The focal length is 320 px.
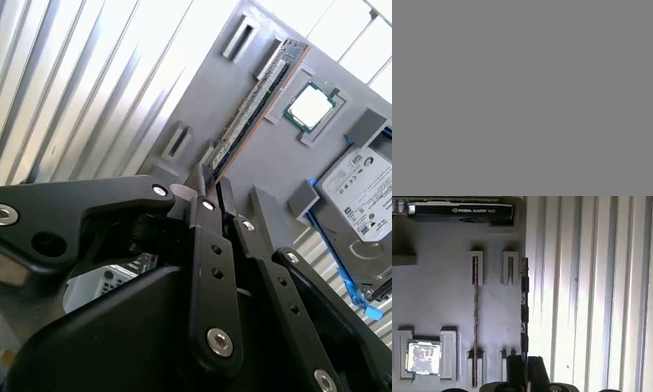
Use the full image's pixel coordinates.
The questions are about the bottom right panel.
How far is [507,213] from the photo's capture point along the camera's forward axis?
0.875ft

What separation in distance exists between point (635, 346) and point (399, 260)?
0.889 feet

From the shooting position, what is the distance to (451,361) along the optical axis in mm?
338

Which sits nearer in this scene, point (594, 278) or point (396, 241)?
point (396, 241)

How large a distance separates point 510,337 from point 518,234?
0.113 m

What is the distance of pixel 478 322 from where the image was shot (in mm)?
344

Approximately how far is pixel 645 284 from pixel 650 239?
0.051 m

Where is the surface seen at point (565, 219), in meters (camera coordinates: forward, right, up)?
(0.344, 0.047, 0.082)

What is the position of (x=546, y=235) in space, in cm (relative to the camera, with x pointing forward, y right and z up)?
(34.4, 2.6, 6.4)

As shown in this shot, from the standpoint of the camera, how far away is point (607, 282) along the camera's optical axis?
0.358m

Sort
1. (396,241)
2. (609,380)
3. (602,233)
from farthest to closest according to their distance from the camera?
1. (609,380)
2. (602,233)
3. (396,241)

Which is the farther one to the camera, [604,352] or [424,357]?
[604,352]

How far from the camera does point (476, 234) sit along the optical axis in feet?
1.086

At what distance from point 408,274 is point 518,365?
0.223 metres

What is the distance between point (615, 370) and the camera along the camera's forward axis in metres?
0.372

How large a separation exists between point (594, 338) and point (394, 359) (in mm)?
223

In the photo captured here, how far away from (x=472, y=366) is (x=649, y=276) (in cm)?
22.0

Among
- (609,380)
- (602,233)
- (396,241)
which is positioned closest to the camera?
(396,241)

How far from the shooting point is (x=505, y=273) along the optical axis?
0.331m

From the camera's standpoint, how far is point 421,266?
330 millimetres

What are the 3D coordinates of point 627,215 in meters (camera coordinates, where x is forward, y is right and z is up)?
(0.350, 0.116, 0.087)

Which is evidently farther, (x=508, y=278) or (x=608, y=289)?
(x=608, y=289)

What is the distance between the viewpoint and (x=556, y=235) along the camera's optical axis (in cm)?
34.5
